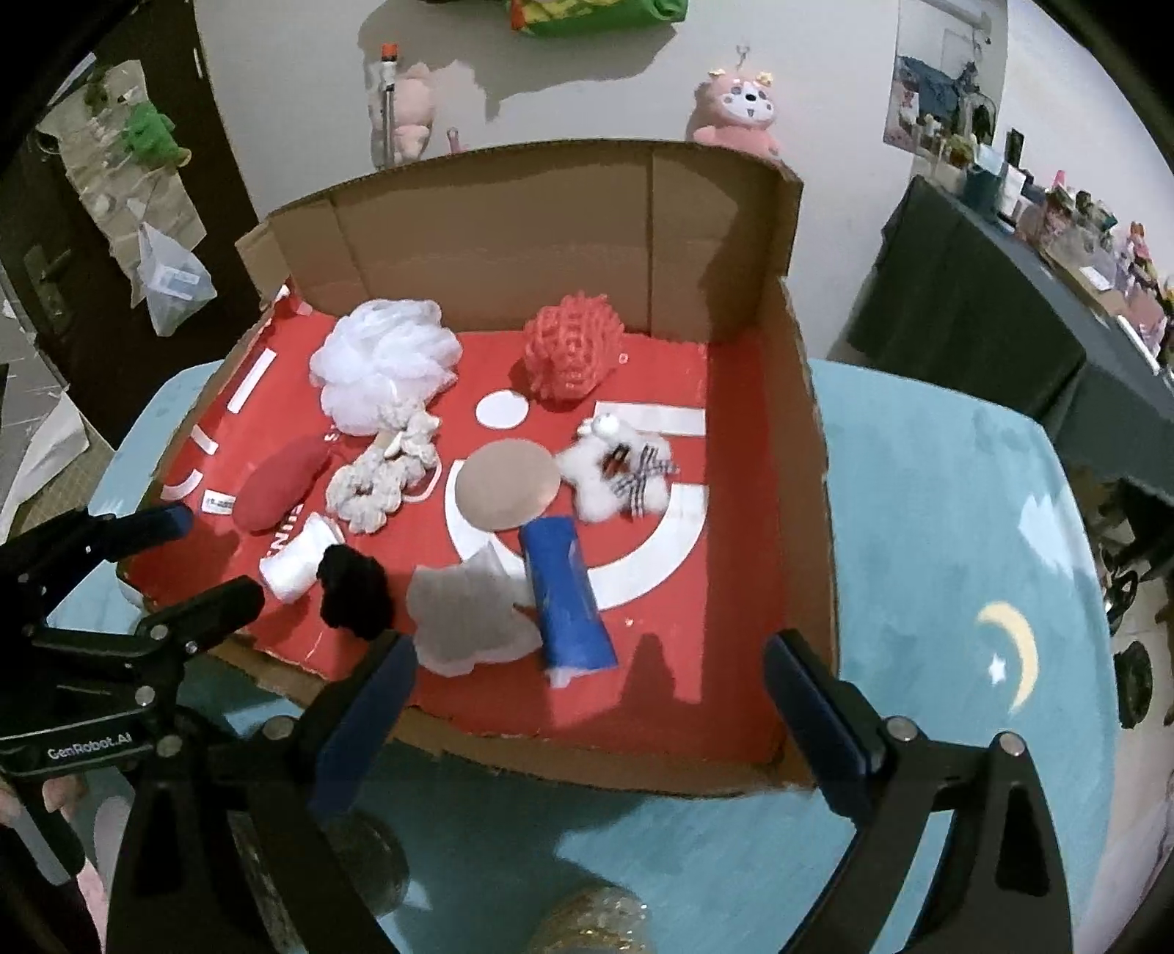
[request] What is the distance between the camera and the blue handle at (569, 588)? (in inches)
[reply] approx. 7.3 inches
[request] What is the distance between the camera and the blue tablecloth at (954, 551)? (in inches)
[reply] approx. 7.8 inches
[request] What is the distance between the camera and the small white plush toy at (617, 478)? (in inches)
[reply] approx. 8.6 inches
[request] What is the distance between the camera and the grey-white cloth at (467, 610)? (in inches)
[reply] approx. 7.4 inches
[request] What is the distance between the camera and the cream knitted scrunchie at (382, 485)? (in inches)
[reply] approx. 8.2 inches
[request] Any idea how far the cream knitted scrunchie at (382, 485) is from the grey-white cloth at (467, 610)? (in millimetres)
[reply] approx. 78 millimetres
